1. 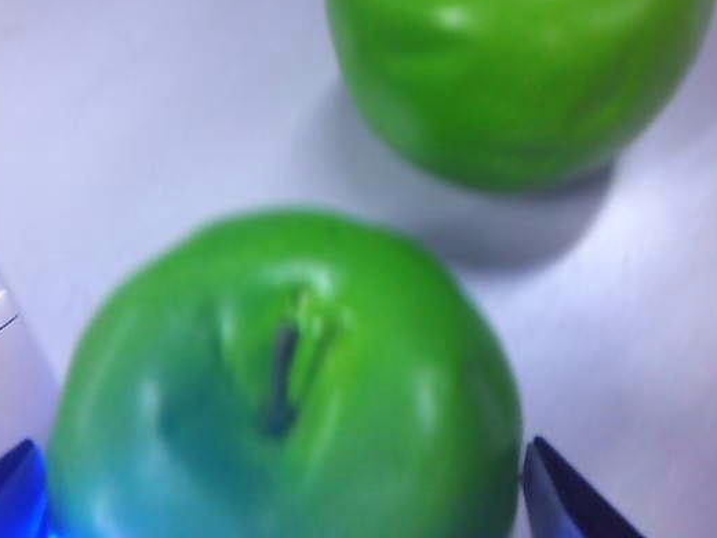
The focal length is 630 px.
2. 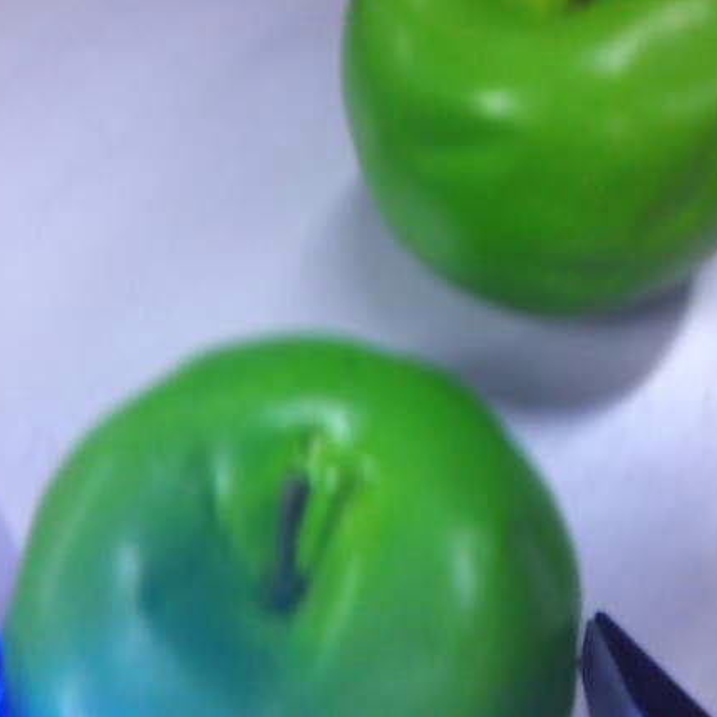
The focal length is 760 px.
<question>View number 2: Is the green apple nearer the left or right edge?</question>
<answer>right</answer>
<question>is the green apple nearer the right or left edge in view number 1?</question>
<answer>right</answer>
